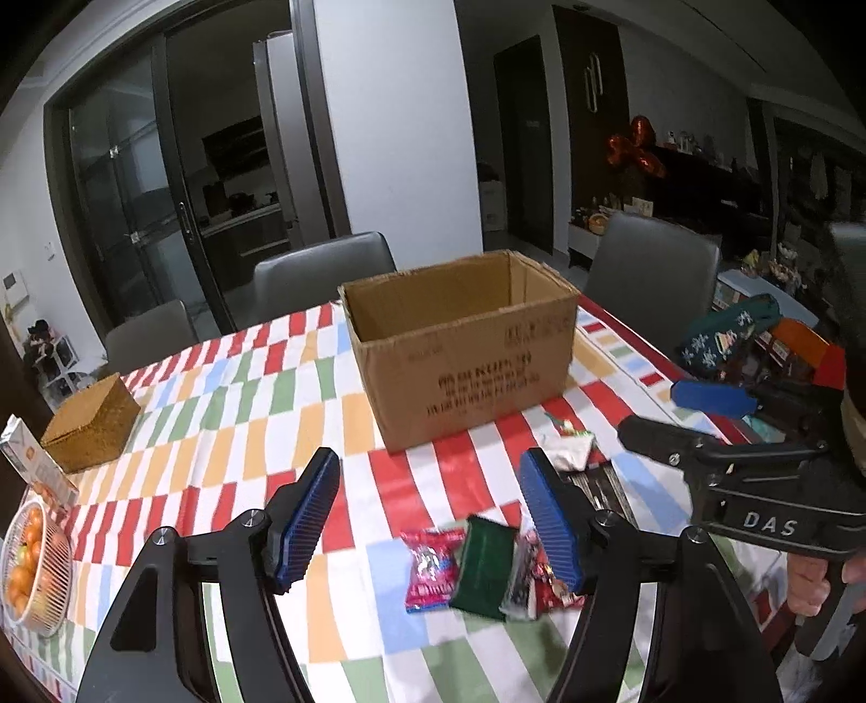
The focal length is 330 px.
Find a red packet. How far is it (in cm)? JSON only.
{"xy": [431, 568], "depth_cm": 23.8}
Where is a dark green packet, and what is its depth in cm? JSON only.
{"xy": [482, 568], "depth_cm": 23.5}
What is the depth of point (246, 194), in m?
2.791
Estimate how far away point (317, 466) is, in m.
0.104
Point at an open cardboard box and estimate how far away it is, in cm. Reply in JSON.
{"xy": [466, 346], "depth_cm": 30.5}
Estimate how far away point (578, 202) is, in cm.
222.2
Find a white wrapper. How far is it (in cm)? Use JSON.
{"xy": [569, 452], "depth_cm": 29.8}
